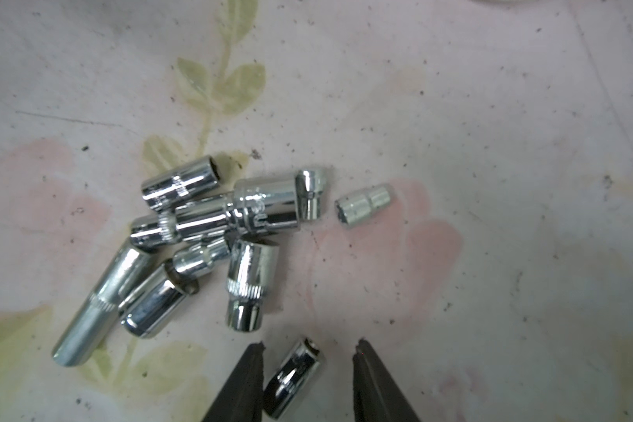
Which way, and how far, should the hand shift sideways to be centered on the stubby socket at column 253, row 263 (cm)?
1.8 cm left
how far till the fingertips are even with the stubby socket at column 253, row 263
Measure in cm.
0.9 cm
